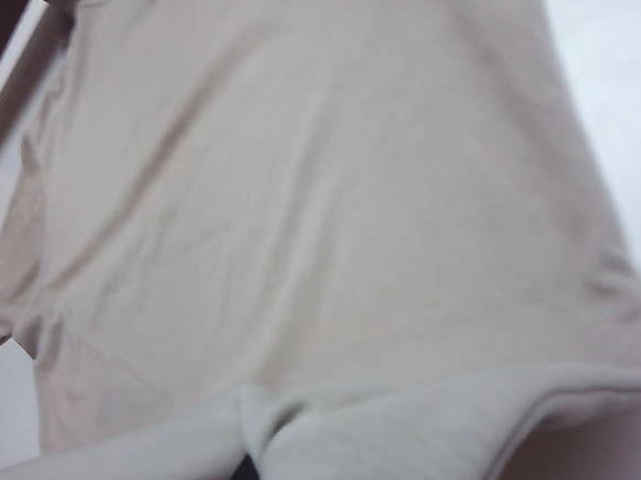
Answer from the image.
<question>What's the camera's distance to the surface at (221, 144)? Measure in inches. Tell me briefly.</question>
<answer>In camera coordinates, the surface at (221, 144) has a depth of 13in.</answer>
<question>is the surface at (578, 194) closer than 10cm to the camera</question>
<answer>No.</answer>
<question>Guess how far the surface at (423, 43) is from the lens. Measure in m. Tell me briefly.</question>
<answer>The surface at (423, 43) has a depth from the camera of 0.23m.</answer>
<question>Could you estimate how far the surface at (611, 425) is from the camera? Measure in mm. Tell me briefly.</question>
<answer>Looking through the camera, the surface at (611, 425) is about 157mm away.</answer>
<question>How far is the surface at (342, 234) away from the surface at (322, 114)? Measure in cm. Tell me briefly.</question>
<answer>Measured in 3D, the distance from the surface at (342, 234) to the surface at (322, 114) is 7cm.</answer>
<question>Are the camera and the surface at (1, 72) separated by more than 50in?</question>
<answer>No.</answer>
